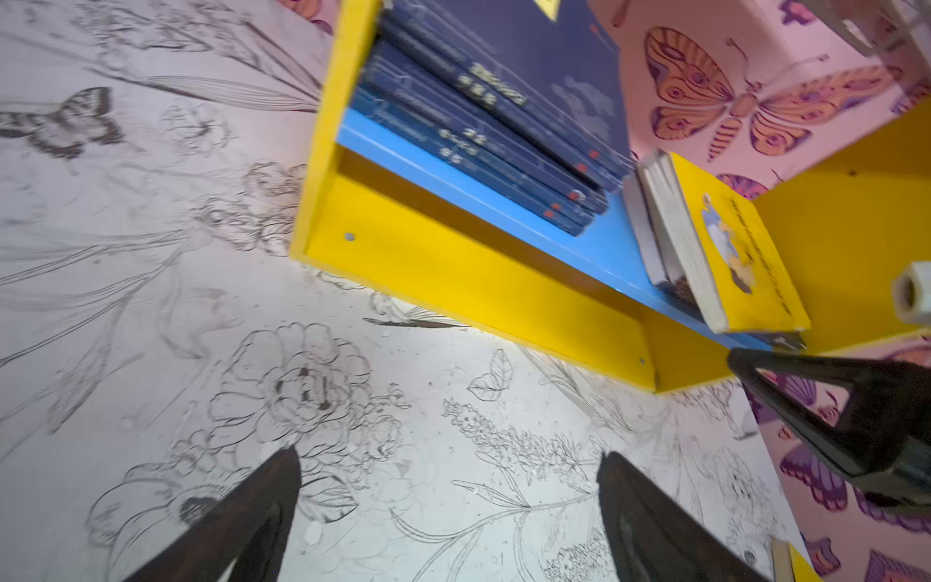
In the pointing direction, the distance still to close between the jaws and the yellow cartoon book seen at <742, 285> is 0.181 meters.
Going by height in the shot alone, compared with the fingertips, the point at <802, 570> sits lower.
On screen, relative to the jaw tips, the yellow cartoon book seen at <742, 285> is higher.
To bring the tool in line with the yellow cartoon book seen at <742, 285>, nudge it right.
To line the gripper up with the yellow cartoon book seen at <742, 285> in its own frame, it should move 0.252 meters right and 0.037 meters down.
